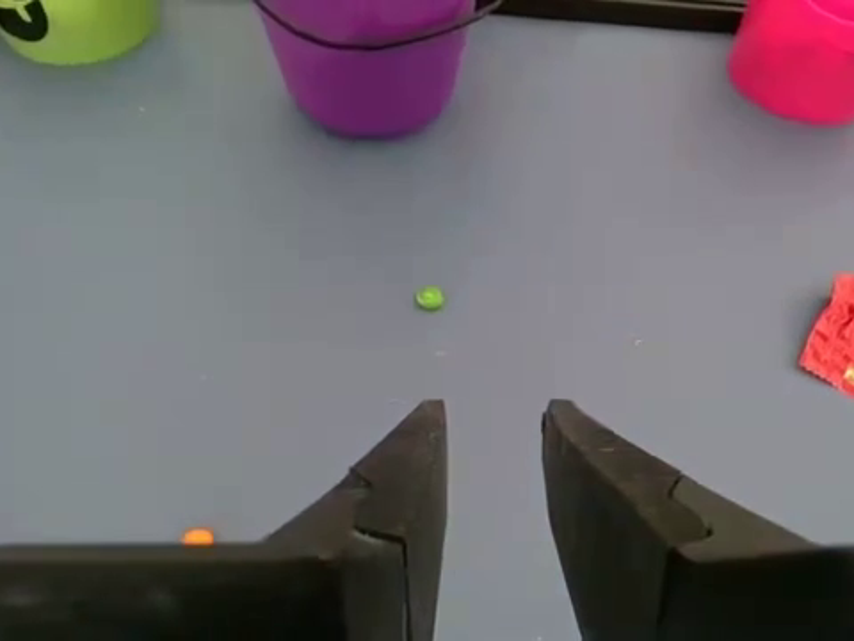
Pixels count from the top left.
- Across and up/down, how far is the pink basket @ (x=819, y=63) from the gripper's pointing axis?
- 244 millimetres right; 85 millimetres up
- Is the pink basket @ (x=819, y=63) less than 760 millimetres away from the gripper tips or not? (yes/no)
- Yes
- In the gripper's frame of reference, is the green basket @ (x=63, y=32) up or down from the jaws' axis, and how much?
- 104 millimetres up
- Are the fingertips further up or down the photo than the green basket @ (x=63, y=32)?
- Down
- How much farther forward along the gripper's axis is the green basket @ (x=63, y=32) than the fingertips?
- 337 millimetres
